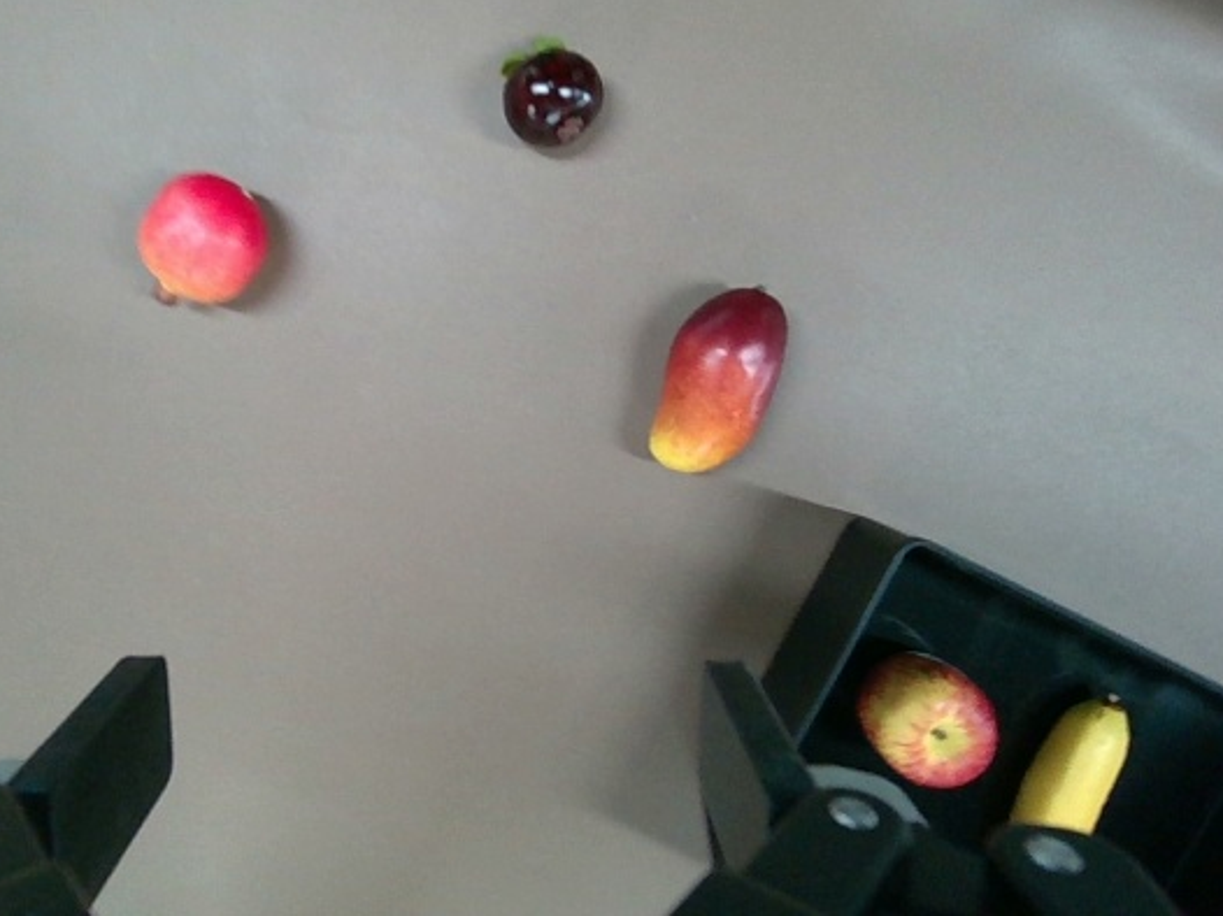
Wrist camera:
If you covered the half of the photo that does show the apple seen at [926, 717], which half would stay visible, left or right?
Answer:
Left.
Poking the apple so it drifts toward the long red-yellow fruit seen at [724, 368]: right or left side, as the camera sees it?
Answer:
Right.
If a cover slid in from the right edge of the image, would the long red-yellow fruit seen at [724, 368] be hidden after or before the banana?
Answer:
After.
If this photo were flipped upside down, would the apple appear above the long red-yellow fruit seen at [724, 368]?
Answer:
Yes.
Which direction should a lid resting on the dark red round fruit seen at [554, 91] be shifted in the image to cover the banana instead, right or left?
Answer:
Right.
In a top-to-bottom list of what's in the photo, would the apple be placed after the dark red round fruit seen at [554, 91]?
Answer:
Yes.
